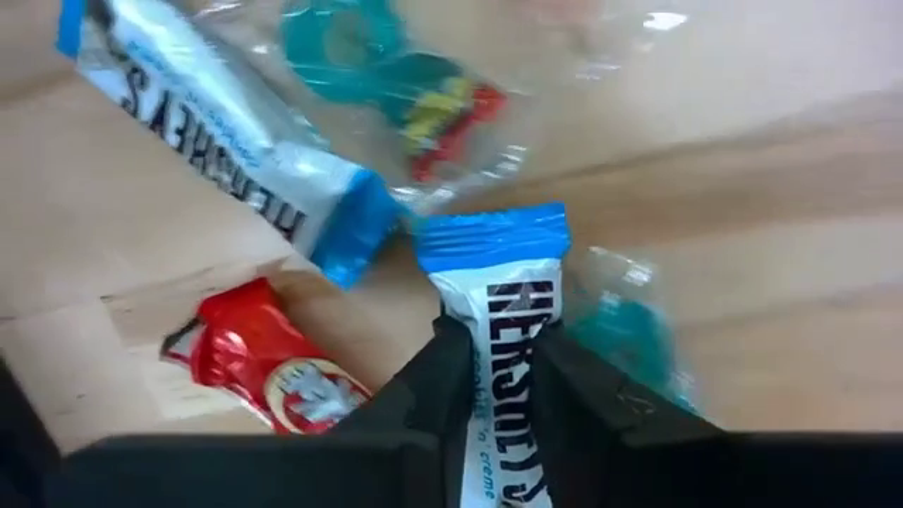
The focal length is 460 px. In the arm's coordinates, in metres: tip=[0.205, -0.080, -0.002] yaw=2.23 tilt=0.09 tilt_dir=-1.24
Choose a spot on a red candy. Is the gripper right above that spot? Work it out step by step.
Red candy: pixel (249, 357)
Spot straight below the gripper: (497, 337)
Error right in the image: about -0.061 m
Error up in the image: about -0.006 m
Image right, in the arm's axes = (cos(yaw), sin(yaw)) = (cos(2.23), sin(2.23)) = (-0.612, 0.790)
Image up, in the arm's axes = (-sin(yaw), cos(yaw)) = (-0.790, -0.612)
Move = error right * image right + error up * image up = -0.061 * (-0.612, 0.790) + (-0.006) * (-0.790, -0.612) = (0.042, -0.045) m
Goal = tip + move = (0.205, -0.080) + (0.042, -0.045) = (0.247, -0.125) m
Distance to move = sqrt(0.042^2 + (-0.045)^2) = 0.062 m
Lined up (within 0.02 m)? 0.062 >= 0.02, so no
